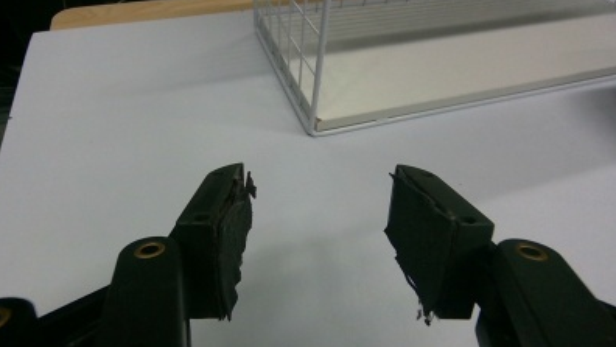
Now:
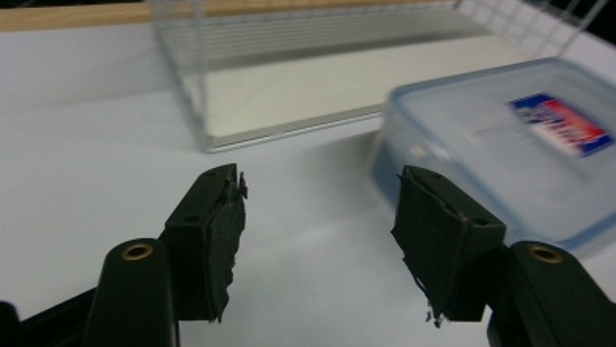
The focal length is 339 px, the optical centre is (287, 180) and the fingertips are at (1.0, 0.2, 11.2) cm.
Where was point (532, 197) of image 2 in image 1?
out of view
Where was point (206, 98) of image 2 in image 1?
[318, 81]
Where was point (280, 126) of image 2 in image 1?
[384, 112]
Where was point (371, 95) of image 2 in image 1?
[476, 81]
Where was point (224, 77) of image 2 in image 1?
[329, 60]
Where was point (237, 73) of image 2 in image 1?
[338, 58]
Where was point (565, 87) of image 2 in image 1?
out of view
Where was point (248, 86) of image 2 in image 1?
[350, 70]
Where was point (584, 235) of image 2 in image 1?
out of view
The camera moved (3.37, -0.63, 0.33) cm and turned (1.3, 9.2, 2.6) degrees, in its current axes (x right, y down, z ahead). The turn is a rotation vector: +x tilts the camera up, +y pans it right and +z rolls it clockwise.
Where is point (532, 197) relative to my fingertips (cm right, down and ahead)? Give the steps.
Same point in image 1: out of view, so can't triangulate
Depth: about 15.8 cm
Right of the camera = (x - centre x) * depth / focal length = (532 - 287) * 15.8 / 339 = 11.4 cm
Down from the camera = (y - centre y) * depth / focal length = (197 - 180) * 15.8 / 339 = 0.8 cm
From the fingertips = (right, down, depth) - fingertips = (11.4, 0.8, 15.8) - (1.0, 0.2, 11.2) = (10.4, 0.6, 4.6) cm
Is that point where the fingertips would close? no
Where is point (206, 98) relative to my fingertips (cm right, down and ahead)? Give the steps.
Same point in image 1: (318, 81)
Lens distortion: small
With the camera's turn undone = (318, 81) rotated by (-1.3, -9.2, -2.6) degrees = (259, 89)
Parallax in x = 259 - 206 = 53 px
Pixels from centre = 259 - 287 = -28 px
Depth = (focal length * move right - pixels from centre * move ahead) / parallax = (339 * 3.37 - (-28) * 0.33) / 53 = (1142.43 - (-9.24)) / 53 = 1151.67 / 53 = 21.7 cm
Right of the camera = (x - centre x) * depth / focal length = (206 - 287) * 21.7 / 339 = -5.2 cm
Down from the camera = (y - centre y) * depth / focal length = (98 - 180) * 21.7 / 339 = -5.2 cm
From the fingertips = (right, down, depth) - fingertips = (-5.2, -5.2, 21.7) - (1.0, 0.2, 11.2) = (-6.2, -5.4, 10.5) cm
Is that point where the fingertips would close? no
